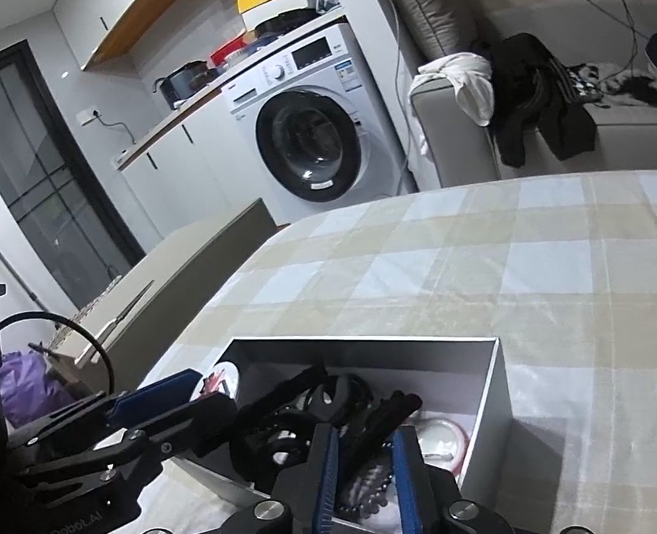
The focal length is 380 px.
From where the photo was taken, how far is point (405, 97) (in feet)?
4.001

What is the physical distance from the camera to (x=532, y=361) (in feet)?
0.684

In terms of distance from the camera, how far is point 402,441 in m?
0.103

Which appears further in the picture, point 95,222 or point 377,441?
point 95,222

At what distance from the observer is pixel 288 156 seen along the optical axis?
153.5 centimetres

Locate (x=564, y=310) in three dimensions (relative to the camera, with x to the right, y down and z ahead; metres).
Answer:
(0.166, 0.025, 0.230)

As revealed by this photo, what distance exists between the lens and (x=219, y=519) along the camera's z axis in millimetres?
208

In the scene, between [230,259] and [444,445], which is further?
[230,259]

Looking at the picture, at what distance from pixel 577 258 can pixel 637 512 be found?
215 mm

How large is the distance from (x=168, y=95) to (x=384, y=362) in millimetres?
2048

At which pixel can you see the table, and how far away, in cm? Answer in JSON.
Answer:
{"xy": [630, 305], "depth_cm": 20.2}

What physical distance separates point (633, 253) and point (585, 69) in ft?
3.690

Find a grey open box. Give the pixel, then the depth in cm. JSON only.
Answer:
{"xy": [495, 397], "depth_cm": 14.6}

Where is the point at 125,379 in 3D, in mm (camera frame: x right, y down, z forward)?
(-296, 146, 470)

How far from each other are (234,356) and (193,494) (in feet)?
0.375

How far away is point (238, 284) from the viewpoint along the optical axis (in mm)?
530

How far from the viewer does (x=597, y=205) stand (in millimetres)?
316

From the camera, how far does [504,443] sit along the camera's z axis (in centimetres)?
16.4

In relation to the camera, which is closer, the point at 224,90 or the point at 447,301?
the point at 447,301
